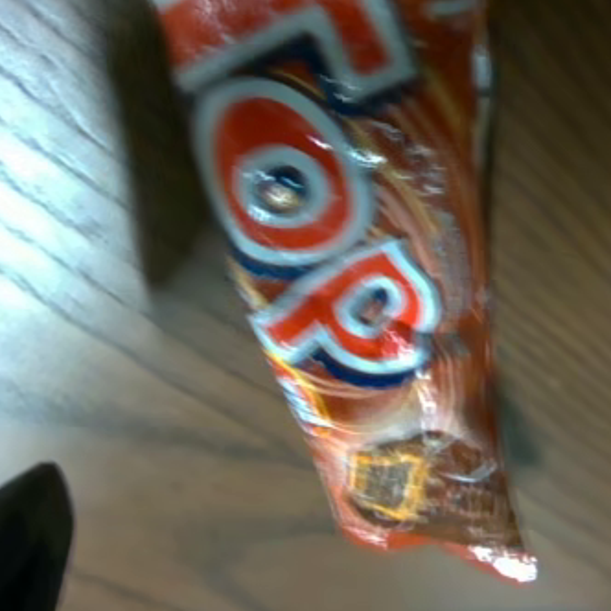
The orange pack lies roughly 0.068 m from the fingertips.
